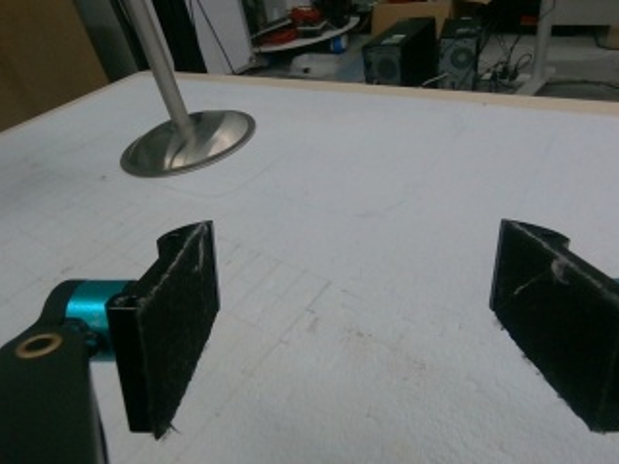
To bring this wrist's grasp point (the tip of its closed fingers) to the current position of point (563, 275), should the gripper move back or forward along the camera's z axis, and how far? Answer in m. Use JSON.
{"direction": "back", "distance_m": 0.034}

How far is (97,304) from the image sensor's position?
7.2cm

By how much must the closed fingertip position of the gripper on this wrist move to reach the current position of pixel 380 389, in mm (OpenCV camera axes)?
(23, 65, 78)

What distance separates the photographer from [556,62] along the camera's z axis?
2.032 m

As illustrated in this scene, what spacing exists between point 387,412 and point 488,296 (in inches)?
3.31

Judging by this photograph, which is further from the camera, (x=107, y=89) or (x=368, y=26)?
(x=368, y=26)

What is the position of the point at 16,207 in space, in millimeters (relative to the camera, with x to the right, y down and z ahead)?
(-284, -23, 405)

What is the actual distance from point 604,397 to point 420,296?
0.160 meters

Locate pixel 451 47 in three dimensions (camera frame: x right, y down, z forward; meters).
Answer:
(0.542, -0.704, 1.591)

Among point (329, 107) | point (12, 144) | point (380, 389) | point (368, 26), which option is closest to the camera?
point (380, 389)

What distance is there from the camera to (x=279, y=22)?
2.613 metres

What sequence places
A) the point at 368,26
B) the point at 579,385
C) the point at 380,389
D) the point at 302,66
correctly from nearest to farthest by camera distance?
the point at 579,385 → the point at 380,389 → the point at 302,66 → the point at 368,26

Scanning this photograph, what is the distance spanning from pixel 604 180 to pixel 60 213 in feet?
1.422

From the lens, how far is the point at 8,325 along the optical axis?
0.887 ft

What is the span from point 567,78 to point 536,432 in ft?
7.062

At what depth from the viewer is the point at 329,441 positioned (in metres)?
0.176

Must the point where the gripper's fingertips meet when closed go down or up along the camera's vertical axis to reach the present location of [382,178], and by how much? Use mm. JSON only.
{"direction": "up", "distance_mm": 48}

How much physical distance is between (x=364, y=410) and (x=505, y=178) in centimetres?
20.0

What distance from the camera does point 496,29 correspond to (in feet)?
7.529

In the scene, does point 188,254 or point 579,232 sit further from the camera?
point 579,232

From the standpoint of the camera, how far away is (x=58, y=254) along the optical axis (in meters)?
0.326

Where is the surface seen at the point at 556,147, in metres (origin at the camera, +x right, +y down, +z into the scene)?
(0.188, -0.064, 0.318)

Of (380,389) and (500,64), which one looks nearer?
(380,389)

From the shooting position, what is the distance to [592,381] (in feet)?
0.234

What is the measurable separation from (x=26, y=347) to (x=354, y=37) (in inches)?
116.95

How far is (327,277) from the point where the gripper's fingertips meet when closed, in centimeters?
14.2

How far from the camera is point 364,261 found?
25.8 cm
